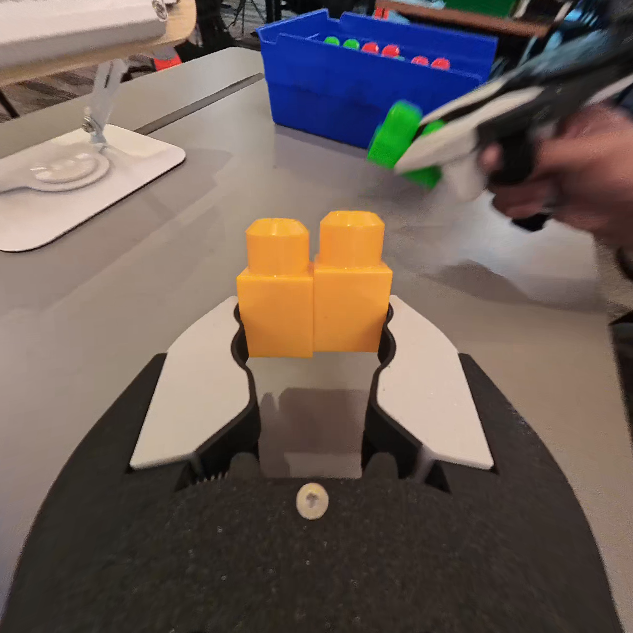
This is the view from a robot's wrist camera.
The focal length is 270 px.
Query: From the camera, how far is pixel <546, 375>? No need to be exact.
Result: I'd say 20 cm.
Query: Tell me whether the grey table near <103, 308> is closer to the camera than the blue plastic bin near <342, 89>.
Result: Yep
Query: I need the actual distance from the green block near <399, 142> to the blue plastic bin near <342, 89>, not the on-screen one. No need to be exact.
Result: That's roughly 21 cm.
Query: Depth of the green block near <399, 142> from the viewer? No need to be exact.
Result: The green block near <399, 142> sits about 21 cm away.
